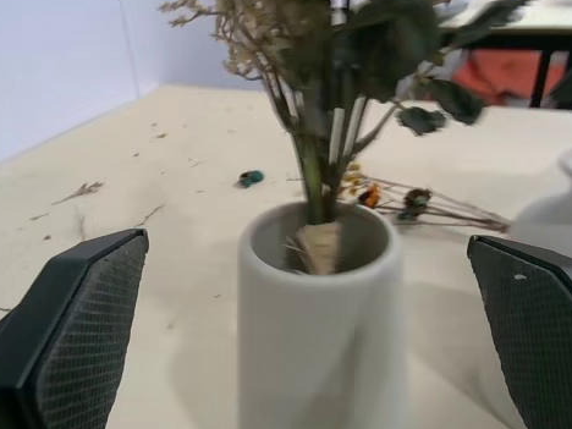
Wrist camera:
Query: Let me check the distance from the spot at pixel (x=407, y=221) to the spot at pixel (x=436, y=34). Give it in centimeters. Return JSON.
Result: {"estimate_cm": 28.4}
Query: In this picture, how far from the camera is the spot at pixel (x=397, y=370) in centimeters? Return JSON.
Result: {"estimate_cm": 16.9}
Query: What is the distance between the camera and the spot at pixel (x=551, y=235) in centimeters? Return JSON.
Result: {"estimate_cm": 19.5}
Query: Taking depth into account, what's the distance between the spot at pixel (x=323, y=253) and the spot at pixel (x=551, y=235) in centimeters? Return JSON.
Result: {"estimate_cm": 10.0}
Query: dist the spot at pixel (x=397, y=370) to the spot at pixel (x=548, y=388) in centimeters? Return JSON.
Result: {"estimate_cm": 9.8}
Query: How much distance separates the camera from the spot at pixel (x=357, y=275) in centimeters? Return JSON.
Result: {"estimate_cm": 14.2}
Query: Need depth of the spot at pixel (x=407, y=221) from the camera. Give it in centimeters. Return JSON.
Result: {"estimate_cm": 41.1}
